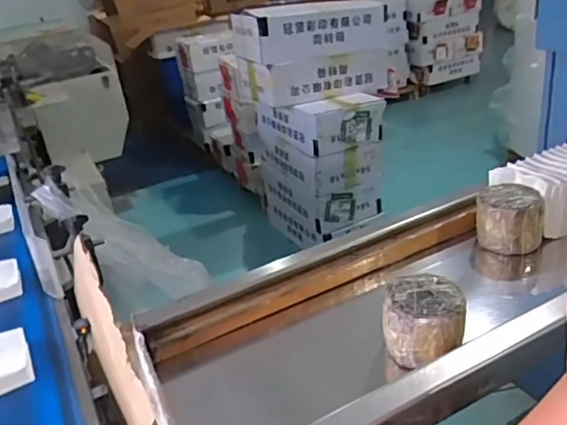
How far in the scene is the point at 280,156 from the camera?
102.50 inches

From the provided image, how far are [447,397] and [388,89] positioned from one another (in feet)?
7.42

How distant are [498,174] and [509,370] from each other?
36.5 cm

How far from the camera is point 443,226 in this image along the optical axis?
2.706 feet

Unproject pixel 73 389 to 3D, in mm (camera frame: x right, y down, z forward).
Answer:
(-286, 242, 729)

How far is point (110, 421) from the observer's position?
2.326 ft

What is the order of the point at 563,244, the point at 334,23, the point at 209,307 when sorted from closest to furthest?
1. the point at 209,307
2. the point at 563,244
3. the point at 334,23

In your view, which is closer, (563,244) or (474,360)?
(474,360)

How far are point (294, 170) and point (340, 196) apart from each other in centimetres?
25.8

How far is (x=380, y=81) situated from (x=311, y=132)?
0.54 m

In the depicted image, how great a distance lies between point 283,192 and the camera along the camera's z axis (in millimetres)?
2675

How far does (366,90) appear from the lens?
8.031 ft

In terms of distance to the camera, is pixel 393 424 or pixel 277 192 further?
pixel 277 192

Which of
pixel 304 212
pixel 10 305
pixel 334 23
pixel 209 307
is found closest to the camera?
pixel 209 307

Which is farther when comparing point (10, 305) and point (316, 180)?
point (316, 180)

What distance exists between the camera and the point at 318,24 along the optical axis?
220.6 cm

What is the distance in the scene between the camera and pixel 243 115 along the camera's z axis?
283.5 centimetres

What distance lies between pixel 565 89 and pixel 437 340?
89.1 cm

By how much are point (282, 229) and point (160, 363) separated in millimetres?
2125

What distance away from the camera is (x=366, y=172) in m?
2.42

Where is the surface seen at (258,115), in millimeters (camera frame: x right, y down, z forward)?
(-129, -497, 2732)

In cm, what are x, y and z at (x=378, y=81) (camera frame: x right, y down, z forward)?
(45.4, -62.4, 253.6)

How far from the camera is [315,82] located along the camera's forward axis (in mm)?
2351
